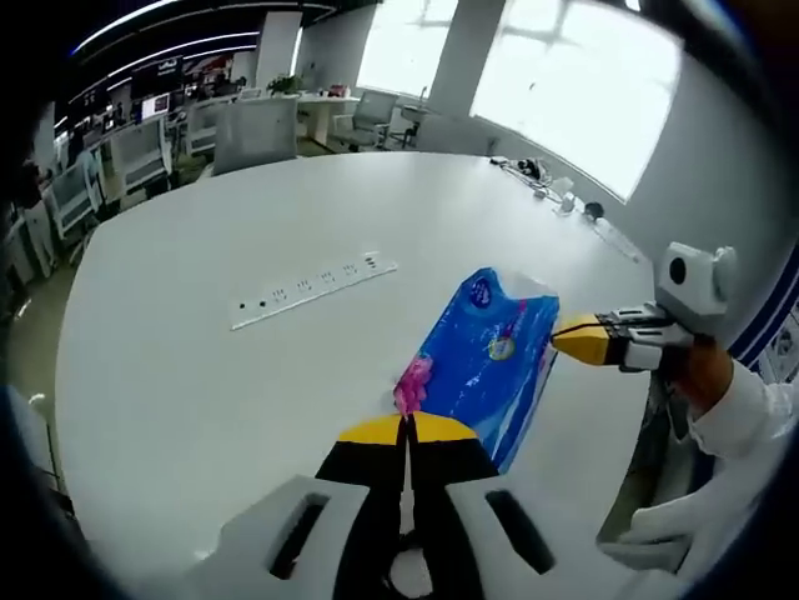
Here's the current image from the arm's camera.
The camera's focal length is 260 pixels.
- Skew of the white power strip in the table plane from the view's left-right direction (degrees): 38°
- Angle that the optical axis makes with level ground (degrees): 46°
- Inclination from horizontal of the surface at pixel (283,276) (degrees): 0°
